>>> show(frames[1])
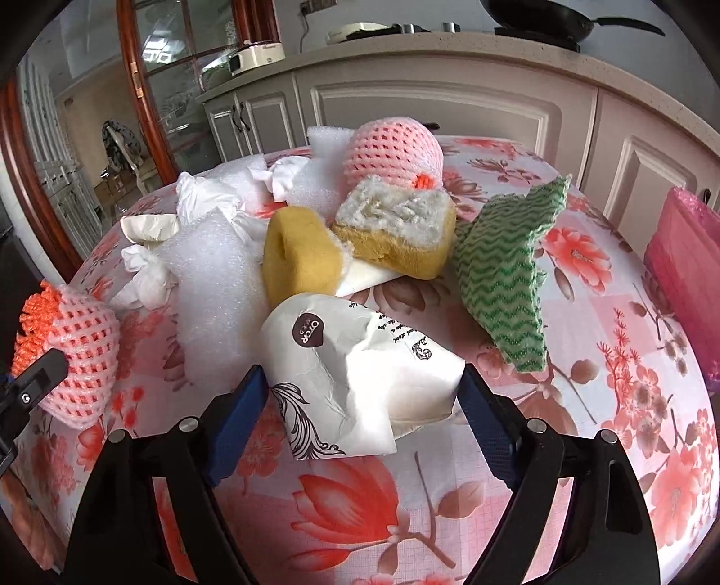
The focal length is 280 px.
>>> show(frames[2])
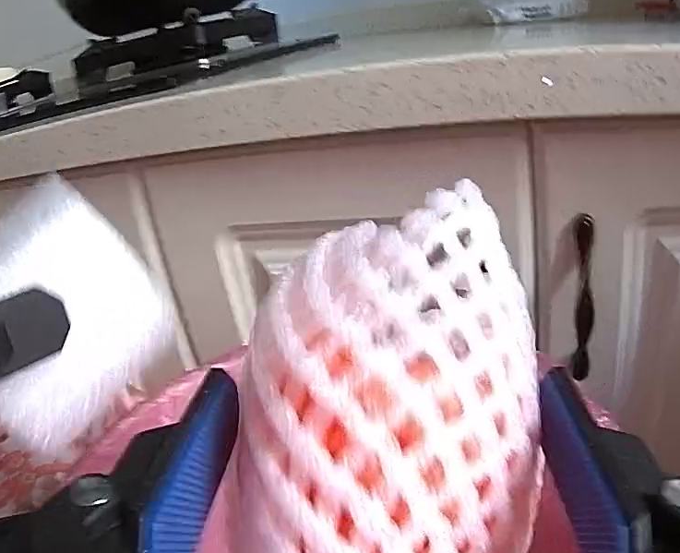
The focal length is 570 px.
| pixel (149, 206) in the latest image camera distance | 43.8 centimetres. |
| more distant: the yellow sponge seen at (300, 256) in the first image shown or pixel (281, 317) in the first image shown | The yellow sponge seen at (300, 256) in the first image shown. |
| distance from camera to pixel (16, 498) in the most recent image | 31.0 centimetres. |
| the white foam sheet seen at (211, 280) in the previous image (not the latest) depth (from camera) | 13.2 centimetres. |
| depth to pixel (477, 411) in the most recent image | 10.1 centimetres. |
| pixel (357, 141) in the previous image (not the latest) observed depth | 19.4 centimetres. |
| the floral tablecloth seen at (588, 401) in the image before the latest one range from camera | 10.7 centimetres. |
